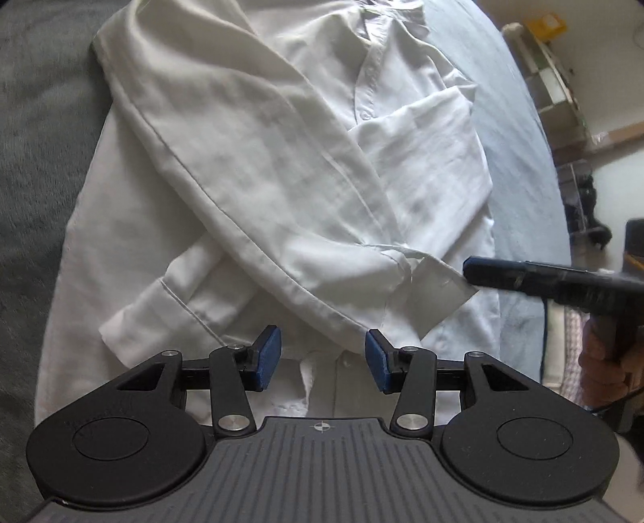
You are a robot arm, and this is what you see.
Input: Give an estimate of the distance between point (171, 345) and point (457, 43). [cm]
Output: 54.7 cm.
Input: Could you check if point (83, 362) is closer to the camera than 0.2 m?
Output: Yes.
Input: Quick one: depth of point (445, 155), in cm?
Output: 23.0 cm.
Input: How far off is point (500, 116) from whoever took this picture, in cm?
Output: 37.0 cm.
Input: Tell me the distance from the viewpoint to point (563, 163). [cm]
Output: 115.5 cm.
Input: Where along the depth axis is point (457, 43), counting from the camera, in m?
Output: 0.354 m.
